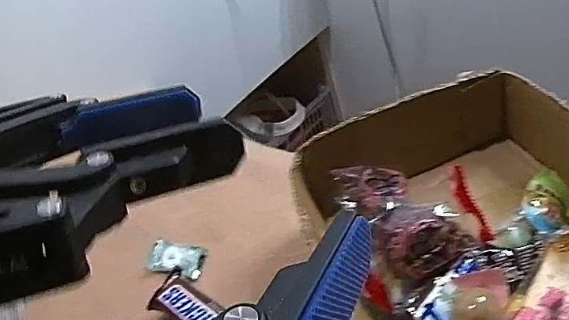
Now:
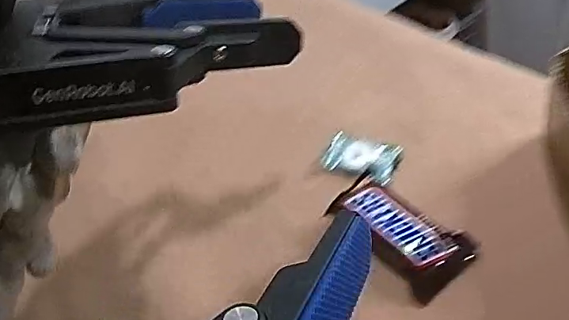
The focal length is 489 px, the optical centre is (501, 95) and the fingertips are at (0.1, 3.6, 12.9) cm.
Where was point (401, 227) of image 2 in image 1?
[198, 313]
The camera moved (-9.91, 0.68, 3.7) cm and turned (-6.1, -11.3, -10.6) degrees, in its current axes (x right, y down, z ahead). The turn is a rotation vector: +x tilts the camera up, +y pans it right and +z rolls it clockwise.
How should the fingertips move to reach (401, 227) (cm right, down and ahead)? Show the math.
In image 1: (198, 313)
Lens distortion: too large to triangulate
Estimated depth ≈ 23.1 cm
Right of the camera ≈ -4.9 cm
Down from the camera ≈ 6.5 cm
Offset = (right, down, depth) - fingertips = (-4.9, 6.5, 23.1) - (0.1, 3.6, 12.9) = (-5.0, 2.9, 10.2) cm
Between the fingers? no
